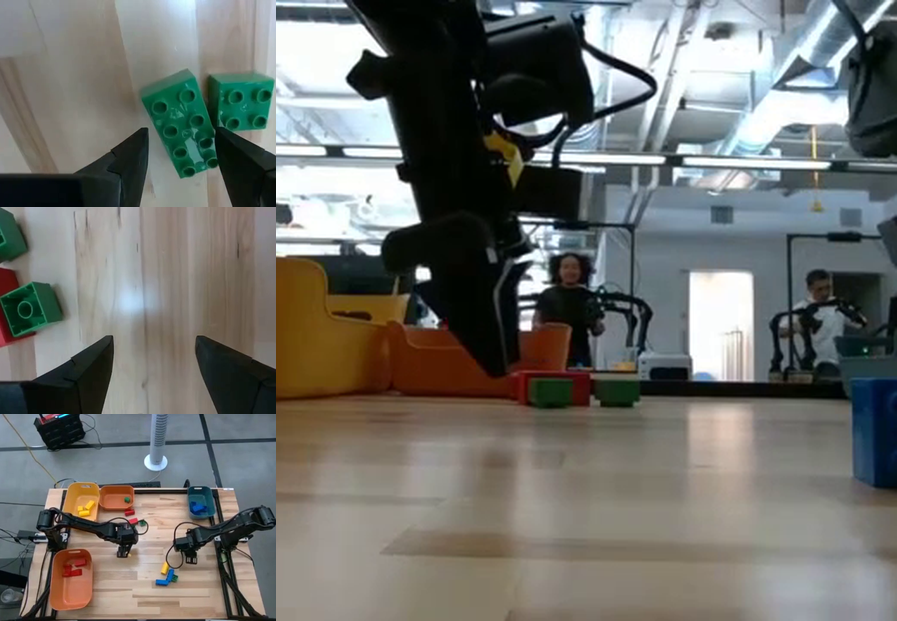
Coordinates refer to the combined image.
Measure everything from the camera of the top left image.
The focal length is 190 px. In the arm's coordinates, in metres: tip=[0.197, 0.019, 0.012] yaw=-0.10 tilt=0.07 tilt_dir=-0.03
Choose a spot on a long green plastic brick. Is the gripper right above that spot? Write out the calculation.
Long green plastic brick: at (181, 138)
Spot straight below the gripper: (181, 134)
Error right in the picture ≈ 0.000 m
Error up in the picture ≈ -0.002 m
Picture right, in the arm's axes = (cos(yaw), sin(yaw)) = (cos(-0.10), sin(-0.10)) = (0.995, -0.100)
Picture up, in the arm's axes = (-sin(yaw), cos(yaw)) = (0.100, 0.995)
Move = error right × picture right + error up × picture up = 0.000 × (0.995, -0.100) + (-0.002) × (0.100, 0.995) = (0.000, -0.002) m
Goal = tip + move = (0.197, 0.019) + (0.000, -0.002) = (0.197, 0.017) m
Length of the move = √(0.000² + (-0.002)²) = 0.002 m
Lined up (within 0.02 m)? 0.002 < 0.02, so yes
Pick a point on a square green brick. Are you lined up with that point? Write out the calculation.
Square green brick: at (242, 107)
Spot straight below the gripper: (181, 134)
Error right in the picture ≈ 0.037 m
Error up in the picture ≈ 0.016 m
Picture right, in the arm's axes = (cos(yaw), sin(yaw)) = (cos(-0.10), sin(-0.10)) = (0.995, -0.100)
Picture up, in the arm's axes = (-sin(yaw), cos(yaw)) = (0.100, 0.995)
Move = error right × picture right + error up × picture up = 0.037 × (0.995, -0.100) + 0.016 × (0.100, 0.995) = (0.038, 0.012) m
Goal = tip + move = (0.197, 0.019) + (0.038, 0.012) = (0.235, 0.031) m
Length of the move = √(0.038² + 0.012²) = 0.040 m
Lined up (within 0.02 m)? 0.040 ≥ 0.02, so no
